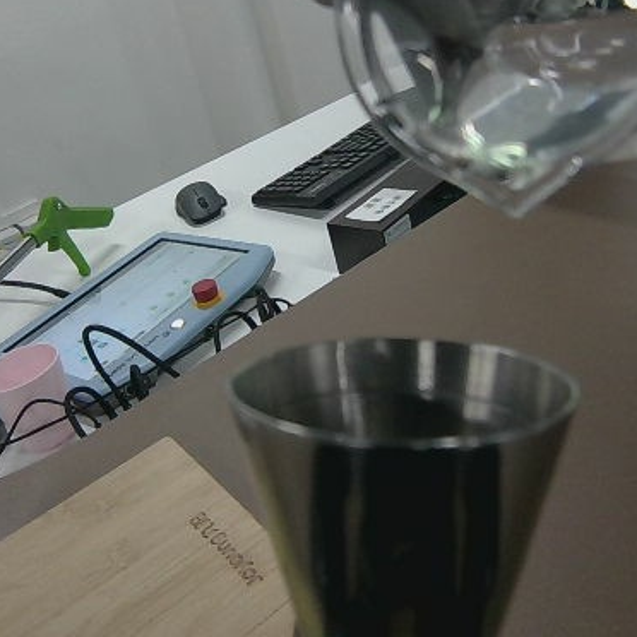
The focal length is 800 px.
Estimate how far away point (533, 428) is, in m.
0.095
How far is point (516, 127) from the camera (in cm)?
13.6
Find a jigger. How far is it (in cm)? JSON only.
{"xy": [401, 502], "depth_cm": 9.4}
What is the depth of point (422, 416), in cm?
13.9
